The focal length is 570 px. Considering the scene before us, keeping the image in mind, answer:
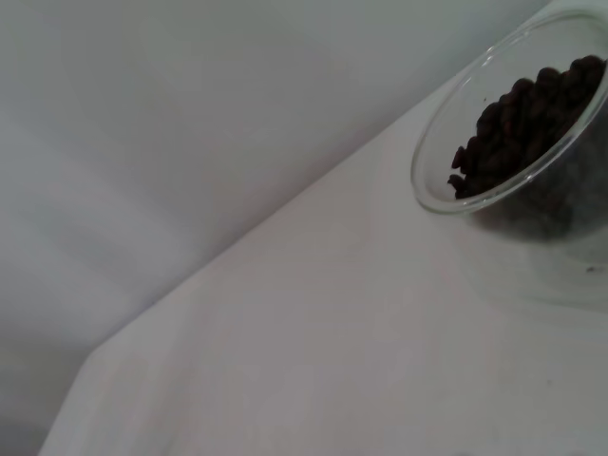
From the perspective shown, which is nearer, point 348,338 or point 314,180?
point 348,338

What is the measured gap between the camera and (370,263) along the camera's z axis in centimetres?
37.3

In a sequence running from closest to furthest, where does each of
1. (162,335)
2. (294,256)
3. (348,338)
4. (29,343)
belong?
(348,338), (294,256), (162,335), (29,343)

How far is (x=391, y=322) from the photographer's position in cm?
32.0

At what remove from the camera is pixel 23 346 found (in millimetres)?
873

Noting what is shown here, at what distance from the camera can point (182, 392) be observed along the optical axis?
20.05 inches

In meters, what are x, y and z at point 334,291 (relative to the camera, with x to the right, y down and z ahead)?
(0.017, 0.042, 0.391)

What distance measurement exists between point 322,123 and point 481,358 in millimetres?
294

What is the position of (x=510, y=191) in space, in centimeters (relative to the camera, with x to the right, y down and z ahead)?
(6.0, -1.1, 17.3)

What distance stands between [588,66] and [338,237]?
25.1 cm

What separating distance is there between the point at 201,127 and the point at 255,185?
0.08 m

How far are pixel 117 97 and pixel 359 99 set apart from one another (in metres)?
0.21

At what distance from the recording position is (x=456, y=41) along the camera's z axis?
0.43 meters

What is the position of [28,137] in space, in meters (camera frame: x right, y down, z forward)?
(-0.270, -0.089, 0.557)

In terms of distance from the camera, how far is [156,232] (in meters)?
0.64

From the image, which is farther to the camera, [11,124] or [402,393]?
[11,124]

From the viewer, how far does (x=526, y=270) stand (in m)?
0.26

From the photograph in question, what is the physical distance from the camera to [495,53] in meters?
0.23

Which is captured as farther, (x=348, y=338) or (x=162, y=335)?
(x=162, y=335)

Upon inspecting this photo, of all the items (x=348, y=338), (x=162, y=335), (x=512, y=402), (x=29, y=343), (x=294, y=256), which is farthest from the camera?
(x=29, y=343)

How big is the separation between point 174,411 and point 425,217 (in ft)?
0.96

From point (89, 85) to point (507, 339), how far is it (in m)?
0.41

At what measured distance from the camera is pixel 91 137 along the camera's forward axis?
548mm
